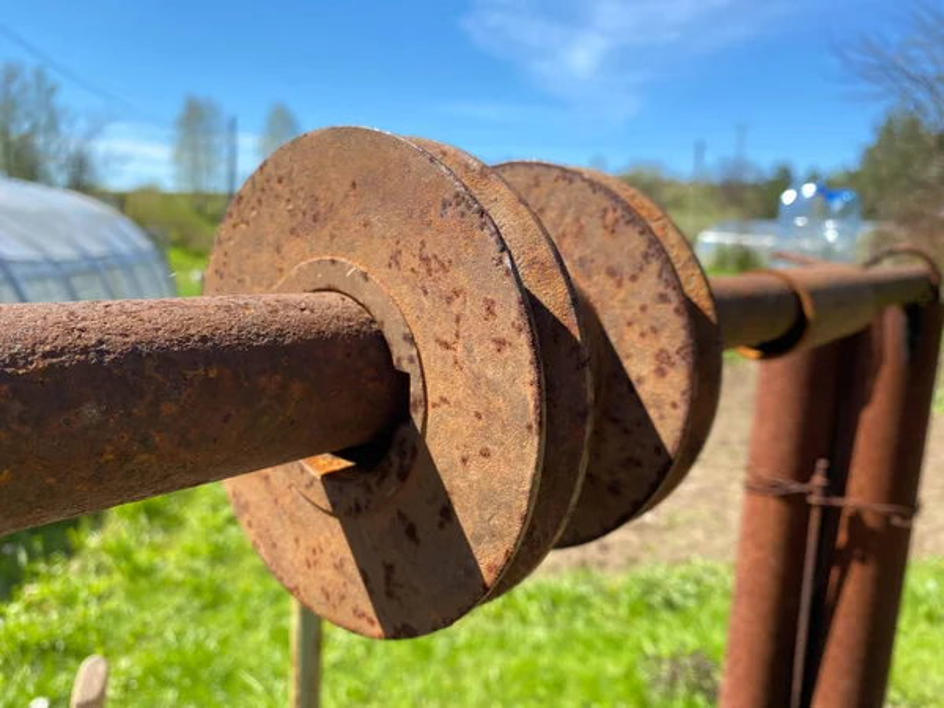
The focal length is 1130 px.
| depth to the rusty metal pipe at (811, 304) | 107.0cm |
